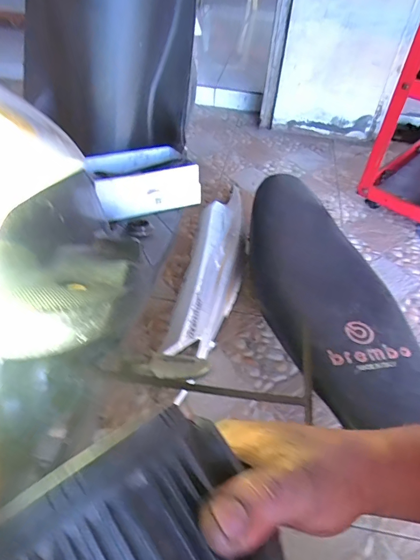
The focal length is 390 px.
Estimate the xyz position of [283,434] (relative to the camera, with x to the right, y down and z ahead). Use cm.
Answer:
(4.1, 8.6, 21.9)

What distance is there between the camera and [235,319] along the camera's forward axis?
911mm

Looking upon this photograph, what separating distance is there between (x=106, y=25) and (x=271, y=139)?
0.994 meters

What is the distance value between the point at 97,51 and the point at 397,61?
3.843ft

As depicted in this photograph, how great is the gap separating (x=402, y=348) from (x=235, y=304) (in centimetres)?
38.5

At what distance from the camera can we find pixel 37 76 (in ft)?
2.649

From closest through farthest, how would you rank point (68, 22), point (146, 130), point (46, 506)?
1. point (46, 506)
2. point (68, 22)
3. point (146, 130)

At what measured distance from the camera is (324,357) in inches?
25.66

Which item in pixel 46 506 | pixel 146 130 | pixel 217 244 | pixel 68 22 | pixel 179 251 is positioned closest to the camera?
pixel 46 506

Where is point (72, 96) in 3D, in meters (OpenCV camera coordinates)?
(-0.285, -0.380, 0.809)

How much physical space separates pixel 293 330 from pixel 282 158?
980 millimetres

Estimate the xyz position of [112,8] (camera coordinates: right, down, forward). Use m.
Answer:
(-0.179, -0.496, 0.716)

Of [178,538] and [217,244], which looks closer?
[178,538]

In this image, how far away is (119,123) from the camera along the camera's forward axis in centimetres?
83.8

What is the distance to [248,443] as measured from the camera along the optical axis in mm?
219

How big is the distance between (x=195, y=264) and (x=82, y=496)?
762 mm

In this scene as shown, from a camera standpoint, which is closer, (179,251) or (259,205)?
(259,205)

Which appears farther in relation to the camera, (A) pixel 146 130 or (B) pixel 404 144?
(B) pixel 404 144

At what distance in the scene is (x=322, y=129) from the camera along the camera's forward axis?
5.392ft

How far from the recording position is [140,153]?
0.835m

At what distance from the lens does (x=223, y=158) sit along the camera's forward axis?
1440 mm

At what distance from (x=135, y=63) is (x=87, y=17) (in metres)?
0.111

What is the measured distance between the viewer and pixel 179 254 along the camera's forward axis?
3.419ft
